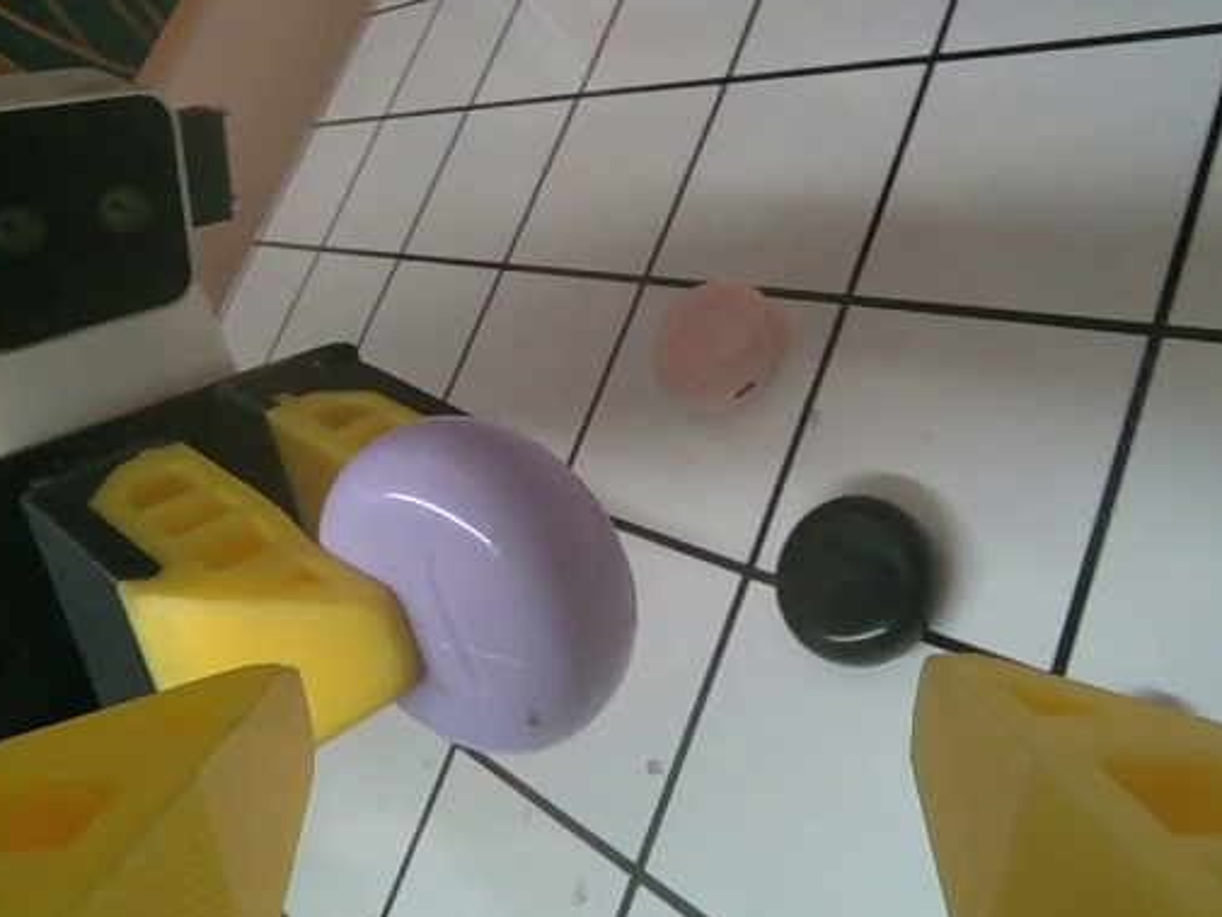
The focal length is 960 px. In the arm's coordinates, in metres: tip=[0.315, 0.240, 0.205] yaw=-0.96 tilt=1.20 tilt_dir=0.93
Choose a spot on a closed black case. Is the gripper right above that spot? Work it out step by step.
Closed black case: pixel (857, 579)
Spot straight below the gripper: (1148, 888)
Error right in the picture ≈ -0.046 m
Error up in the picture ≈ 0.080 m
Picture right, in the arm's axes = (cos(yaw), sin(yaw)) = (cos(-0.96), sin(-0.96)) = (0.574, -0.819)
Picture up, in the arm's axes = (-sin(yaw), cos(yaw)) = (0.819, 0.574)
Move = error right * picture right + error up * picture up = -0.046 * (0.574, -0.819) + 0.080 * (0.819, 0.574) = (0.039, 0.084) m
New position = tip + move = (0.315, 0.240) + (0.039, 0.084) = (0.354, 0.324) m
Length of the move = sqrt(0.039^2 + 0.084^2) = 0.093 m
Lined up (within 0.02 m)? 0.093 >= 0.02, so no
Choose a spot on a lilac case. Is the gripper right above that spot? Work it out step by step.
Lilac case: pixel (482, 579)
Spot straight below the gripper: (1148, 888)
Error right in the picture ≈ -0.022 m
Error up in the picture ≈ 0.020 m
Picture right, in the arm's axes = (cos(yaw), sin(yaw)) = (cos(-0.96), sin(-0.96)) = (0.574, -0.819)
Picture up, in the arm's axes = (-sin(yaw), cos(yaw)) = (0.819, 0.574)
Move = error right * picture right + error up * picture up = -0.022 * (0.574, -0.819) + 0.020 * (0.819, 0.574) = (0.004, 0.029) m
New position = tip + move = (0.315, 0.240) + (0.004, 0.029) = (0.319, 0.269) m
Length of the move = sqrt(0.004^2 + 0.029^2) = 0.029 m
Lined up (within 0.02 m)? 0.029 >= 0.02, so no
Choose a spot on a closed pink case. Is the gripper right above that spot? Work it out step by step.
Closed pink case: pixel (717, 347)
Spot straight below the gripper: (1148, 888)
Error right in the picture ≈ -0.080 m
Error up in the picture ≈ 0.174 m
Picture right, in the arm's axes = (cos(yaw), sin(yaw)) = (cos(-0.96), sin(-0.96)) = (0.574, -0.819)
Picture up, in the arm's axes = (-sin(yaw), cos(yaw)) = (0.819, 0.574)
Move = error right * picture right + error up * picture up = -0.080 * (0.574, -0.819) + 0.174 * (0.819, 0.574) = (0.097, 0.165) m
New position = tip + move = (0.315, 0.240) + (0.097, 0.165) = (0.412, 0.405) m
Length of the move = sqrt(0.097^2 + 0.165^2) = 0.191 m
Lined up (within 0.02 m)? 0.191 >= 0.02, so no
